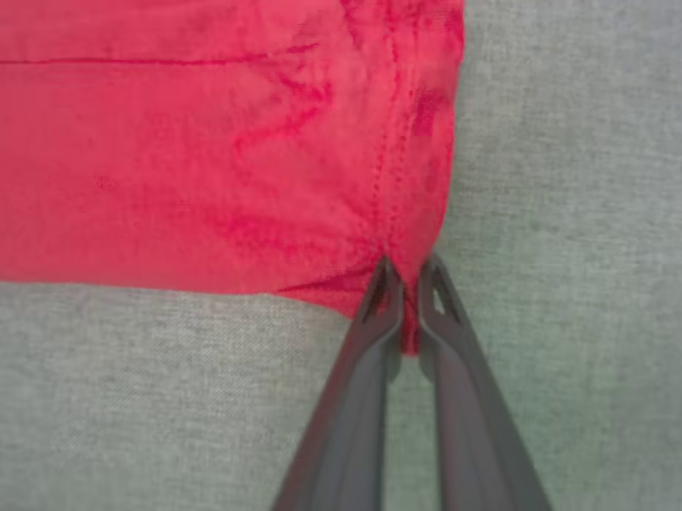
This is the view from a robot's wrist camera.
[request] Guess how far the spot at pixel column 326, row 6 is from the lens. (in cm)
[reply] 9.9 centimeters
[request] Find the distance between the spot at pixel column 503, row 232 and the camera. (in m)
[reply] 0.103 meters
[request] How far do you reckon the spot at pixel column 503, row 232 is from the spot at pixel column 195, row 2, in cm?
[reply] 10.2 centimeters
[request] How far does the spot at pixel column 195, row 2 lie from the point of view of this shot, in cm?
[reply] 10.5 centimeters
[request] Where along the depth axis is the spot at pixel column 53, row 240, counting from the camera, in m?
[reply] 0.117 meters
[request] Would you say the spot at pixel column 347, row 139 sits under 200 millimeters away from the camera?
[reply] Yep
